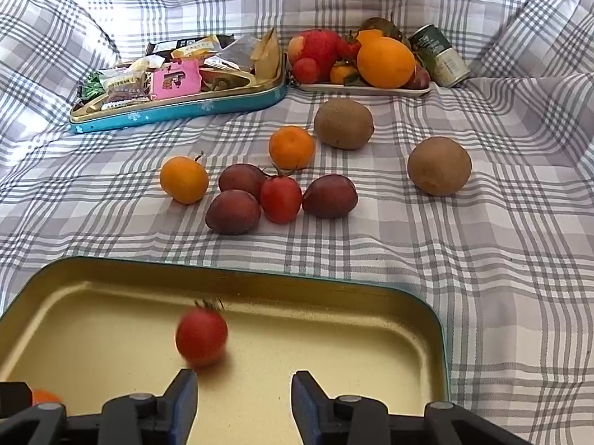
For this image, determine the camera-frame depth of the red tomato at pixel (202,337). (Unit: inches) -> around 10.1 inches
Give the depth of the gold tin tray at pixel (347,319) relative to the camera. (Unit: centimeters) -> around 28.5 centimeters
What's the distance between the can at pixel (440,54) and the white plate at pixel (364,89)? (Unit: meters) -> around 0.151 meters
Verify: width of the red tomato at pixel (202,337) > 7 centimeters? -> nope
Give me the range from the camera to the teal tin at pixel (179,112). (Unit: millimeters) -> around 491 millimeters
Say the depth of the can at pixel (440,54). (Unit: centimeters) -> around 48.9 centimeters
